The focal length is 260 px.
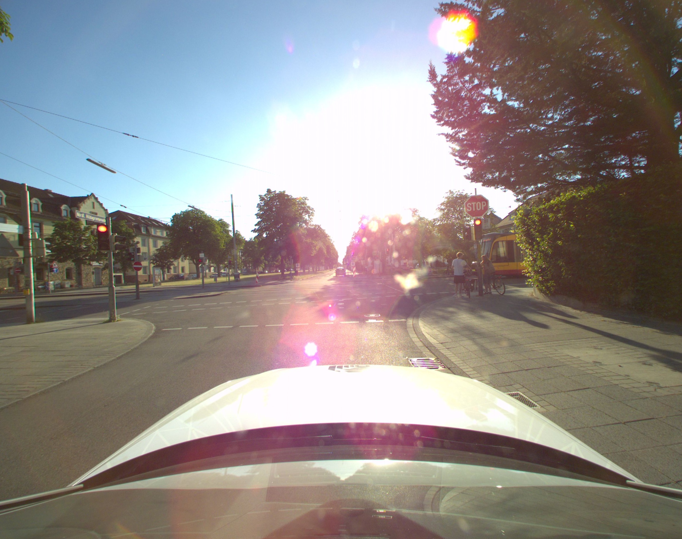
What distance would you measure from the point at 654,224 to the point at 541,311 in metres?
2.71

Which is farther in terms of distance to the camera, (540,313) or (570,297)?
(570,297)

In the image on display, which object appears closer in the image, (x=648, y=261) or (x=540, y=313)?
(x=648, y=261)

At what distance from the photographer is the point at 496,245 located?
67.4 ft

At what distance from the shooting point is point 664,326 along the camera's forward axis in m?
4.62

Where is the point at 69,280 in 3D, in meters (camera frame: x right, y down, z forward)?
(-47.67, 2.21, 44.07)

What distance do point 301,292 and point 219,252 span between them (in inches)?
2109

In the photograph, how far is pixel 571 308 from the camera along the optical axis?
21.8 feet

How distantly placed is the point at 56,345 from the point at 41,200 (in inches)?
2289

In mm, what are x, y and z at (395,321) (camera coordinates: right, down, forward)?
(1377, 1467, 7117)

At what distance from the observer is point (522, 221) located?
8715 mm

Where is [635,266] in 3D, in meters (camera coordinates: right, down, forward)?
(5.78, -0.02, 5.09)

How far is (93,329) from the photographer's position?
7.01 meters

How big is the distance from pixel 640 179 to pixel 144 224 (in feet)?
263

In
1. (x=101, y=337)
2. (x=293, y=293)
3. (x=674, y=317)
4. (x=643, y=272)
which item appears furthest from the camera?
(x=293, y=293)

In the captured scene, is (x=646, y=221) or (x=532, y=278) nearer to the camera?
(x=646, y=221)

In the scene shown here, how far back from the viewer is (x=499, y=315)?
259 inches

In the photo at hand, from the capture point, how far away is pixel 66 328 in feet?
23.7

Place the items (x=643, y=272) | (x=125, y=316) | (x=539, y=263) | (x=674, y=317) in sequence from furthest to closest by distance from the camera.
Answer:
(x=125, y=316)
(x=539, y=263)
(x=643, y=272)
(x=674, y=317)

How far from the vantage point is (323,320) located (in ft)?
24.5

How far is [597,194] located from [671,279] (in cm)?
207

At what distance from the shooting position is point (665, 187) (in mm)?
4554

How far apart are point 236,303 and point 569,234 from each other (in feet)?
39.9
